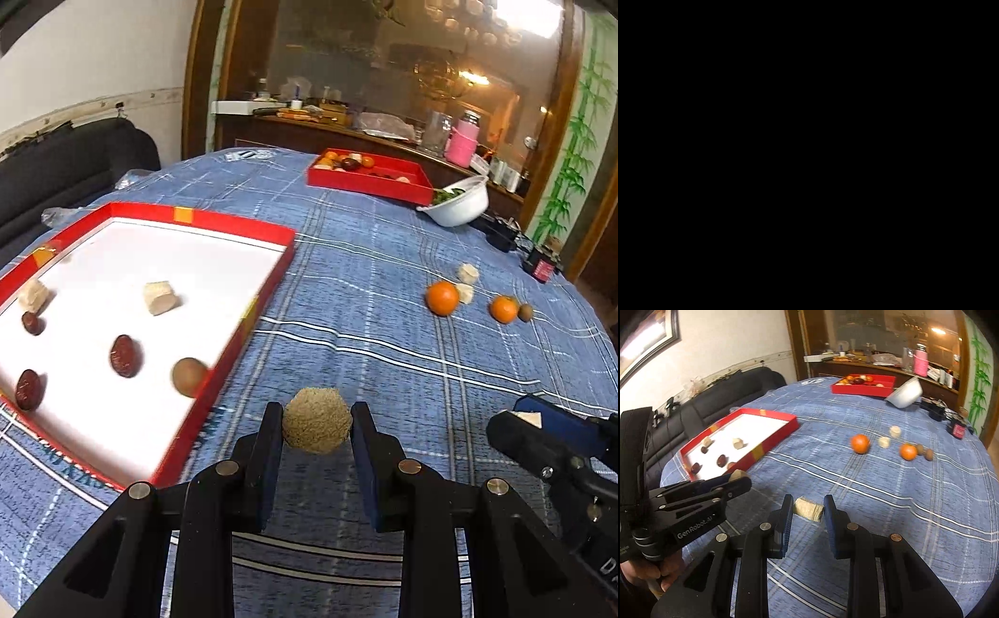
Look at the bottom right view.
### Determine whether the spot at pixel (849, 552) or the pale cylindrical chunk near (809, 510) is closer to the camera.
the spot at pixel (849, 552)

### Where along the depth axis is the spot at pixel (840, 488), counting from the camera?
19.8 cm

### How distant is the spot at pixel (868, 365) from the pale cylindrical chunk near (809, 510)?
90.9 cm

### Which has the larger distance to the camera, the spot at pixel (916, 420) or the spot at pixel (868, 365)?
the spot at pixel (868, 365)

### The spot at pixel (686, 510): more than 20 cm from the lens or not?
nope

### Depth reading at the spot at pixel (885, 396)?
39.7 cm

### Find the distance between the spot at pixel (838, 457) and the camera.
24.4 cm

